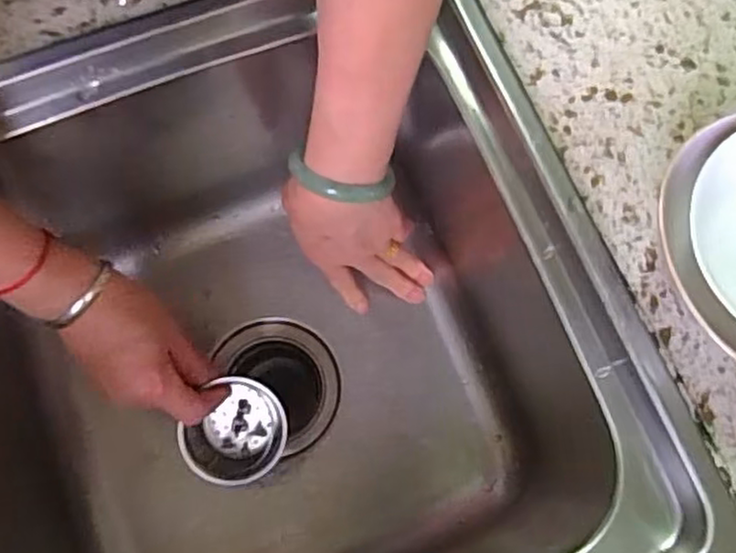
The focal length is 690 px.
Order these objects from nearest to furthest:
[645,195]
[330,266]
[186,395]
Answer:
[645,195]
[186,395]
[330,266]

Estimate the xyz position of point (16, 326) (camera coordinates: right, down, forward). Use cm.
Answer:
(-26.7, 3.8, 53.1)

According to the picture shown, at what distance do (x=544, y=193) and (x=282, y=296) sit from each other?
31.0 centimetres

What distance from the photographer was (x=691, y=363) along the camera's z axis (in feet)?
1.170

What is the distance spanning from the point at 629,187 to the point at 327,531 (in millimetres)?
354

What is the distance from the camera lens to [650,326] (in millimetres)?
362

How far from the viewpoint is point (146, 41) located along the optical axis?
41.1 centimetres

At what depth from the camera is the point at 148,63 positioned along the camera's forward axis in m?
0.415

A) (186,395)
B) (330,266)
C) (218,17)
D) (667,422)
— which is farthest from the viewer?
(330,266)

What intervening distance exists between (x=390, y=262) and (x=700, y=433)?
0.860 ft

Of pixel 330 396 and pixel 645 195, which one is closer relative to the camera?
pixel 645 195

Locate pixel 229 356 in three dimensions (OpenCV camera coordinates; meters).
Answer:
(-0.115, 0.066, 0.577)

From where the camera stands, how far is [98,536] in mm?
513

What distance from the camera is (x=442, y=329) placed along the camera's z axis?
56.2cm

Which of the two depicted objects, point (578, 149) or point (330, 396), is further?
point (330, 396)

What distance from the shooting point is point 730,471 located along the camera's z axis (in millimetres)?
343

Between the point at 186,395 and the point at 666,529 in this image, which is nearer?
the point at 666,529

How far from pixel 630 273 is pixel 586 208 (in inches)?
1.67

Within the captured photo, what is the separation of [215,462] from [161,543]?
0.074 meters

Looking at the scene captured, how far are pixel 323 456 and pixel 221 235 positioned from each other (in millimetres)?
206

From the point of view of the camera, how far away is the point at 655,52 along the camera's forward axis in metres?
0.403

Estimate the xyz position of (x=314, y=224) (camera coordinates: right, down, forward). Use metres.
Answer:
(-0.036, -0.034, 0.458)

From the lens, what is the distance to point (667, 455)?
35.1 centimetres
